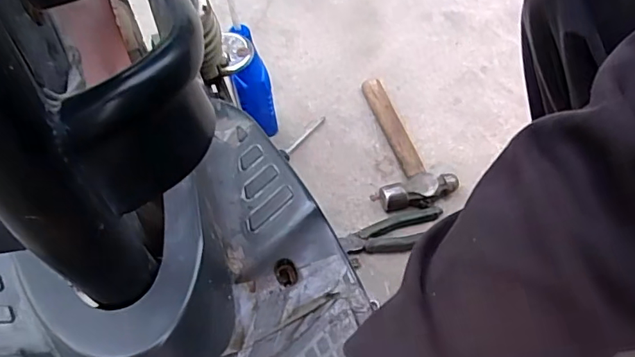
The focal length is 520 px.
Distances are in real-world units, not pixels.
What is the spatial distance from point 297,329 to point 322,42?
69.1cm

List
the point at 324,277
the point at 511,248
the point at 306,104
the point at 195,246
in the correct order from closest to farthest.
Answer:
the point at 511,248
the point at 195,246
the point at 324,277
the point at 306,104

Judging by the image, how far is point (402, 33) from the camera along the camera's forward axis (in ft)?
3.059

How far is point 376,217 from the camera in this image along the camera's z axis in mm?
723

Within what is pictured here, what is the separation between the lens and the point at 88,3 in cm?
36.6

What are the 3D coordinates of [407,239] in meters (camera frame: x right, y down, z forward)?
(0.120, 0.081, 0.689)

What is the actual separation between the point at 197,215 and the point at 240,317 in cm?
6.9

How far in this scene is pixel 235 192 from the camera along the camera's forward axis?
353mm

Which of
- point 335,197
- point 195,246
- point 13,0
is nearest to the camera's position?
point 13,0

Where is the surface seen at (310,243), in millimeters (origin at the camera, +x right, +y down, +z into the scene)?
(-5, 43, 343)

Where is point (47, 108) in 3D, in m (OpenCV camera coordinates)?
(-0.103, -0.027, 0.196)

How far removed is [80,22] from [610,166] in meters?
0.341

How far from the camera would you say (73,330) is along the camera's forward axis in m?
0.274

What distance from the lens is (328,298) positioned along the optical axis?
12.91 inches

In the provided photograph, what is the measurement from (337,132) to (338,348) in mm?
524

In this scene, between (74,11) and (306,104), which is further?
(306,104)

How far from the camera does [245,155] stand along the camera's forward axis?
369 mm

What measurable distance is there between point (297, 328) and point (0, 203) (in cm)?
18.4

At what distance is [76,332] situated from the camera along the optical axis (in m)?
0.273

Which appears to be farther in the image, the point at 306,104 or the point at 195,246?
the point at 306,104

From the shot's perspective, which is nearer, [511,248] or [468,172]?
[511,248]

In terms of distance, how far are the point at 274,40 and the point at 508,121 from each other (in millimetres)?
424

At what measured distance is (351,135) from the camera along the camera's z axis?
803 millimetres
